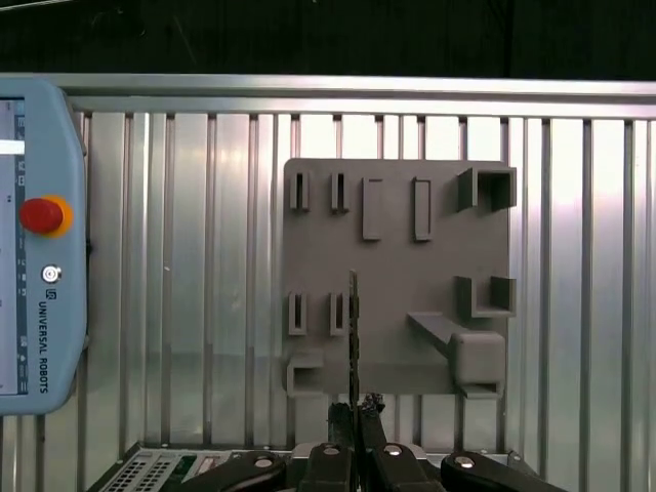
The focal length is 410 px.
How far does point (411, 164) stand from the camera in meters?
0.373

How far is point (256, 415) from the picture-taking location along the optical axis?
380 millimetres

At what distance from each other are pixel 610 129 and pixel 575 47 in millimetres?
1016

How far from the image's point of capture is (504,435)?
0.380 meters

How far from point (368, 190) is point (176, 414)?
27.5 centimetres

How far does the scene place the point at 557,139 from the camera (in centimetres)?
38.1

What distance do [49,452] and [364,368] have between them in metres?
0.308

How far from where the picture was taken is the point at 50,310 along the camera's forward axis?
34.7 cm

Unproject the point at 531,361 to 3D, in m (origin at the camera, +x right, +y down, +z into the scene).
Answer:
(0.193, 0.103, 0.380)

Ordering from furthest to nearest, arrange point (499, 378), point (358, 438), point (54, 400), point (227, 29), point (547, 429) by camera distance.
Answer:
point (227, 29), point (547, 429), point (54, 400), point (499, 378), point (358, 438)

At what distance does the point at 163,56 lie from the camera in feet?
3.743

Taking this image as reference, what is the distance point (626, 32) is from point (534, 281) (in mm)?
1229

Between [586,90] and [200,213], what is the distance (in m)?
0.381

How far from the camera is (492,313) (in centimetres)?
33.5

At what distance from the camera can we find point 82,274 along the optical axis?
0.351 meters

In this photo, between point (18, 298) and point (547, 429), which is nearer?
point (18, 298)

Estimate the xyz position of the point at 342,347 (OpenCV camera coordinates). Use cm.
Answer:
(1.5, 8.9, 37.4)

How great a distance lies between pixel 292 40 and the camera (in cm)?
114.5

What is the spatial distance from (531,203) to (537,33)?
3.475 feet

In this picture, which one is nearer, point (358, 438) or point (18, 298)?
point (358, 438)

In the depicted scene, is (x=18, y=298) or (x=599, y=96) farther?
(x=599, y=96)

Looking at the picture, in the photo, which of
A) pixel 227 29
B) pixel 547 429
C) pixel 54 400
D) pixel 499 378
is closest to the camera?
pixel 499 378

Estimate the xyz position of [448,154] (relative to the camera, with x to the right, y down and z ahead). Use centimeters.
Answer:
(11.4, -9.1, 38.0)
